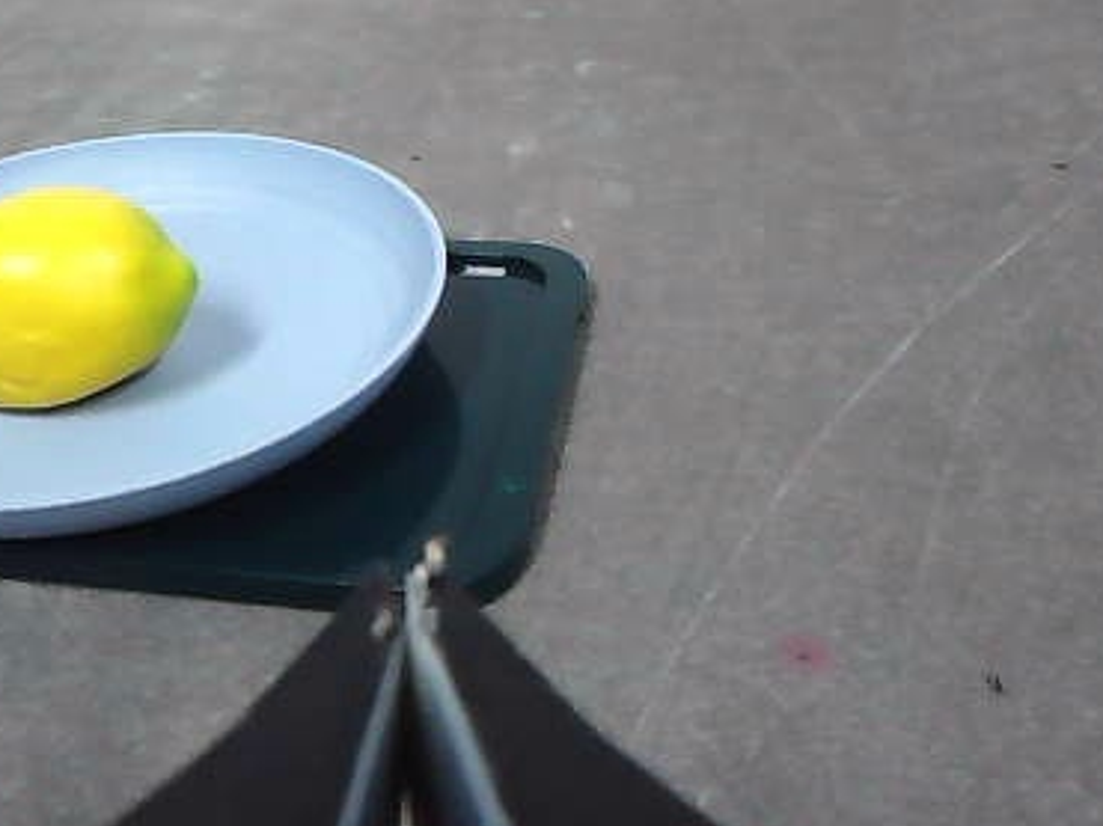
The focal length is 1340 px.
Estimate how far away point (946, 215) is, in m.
0.435
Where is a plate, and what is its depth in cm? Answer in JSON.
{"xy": [295, 307], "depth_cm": 39.7}
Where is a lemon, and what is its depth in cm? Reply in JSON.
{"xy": [46, 295], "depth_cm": 33.7}
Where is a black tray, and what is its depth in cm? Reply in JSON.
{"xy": [489, 441], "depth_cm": 34.7}
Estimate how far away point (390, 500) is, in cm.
33.1
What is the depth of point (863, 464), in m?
0.334
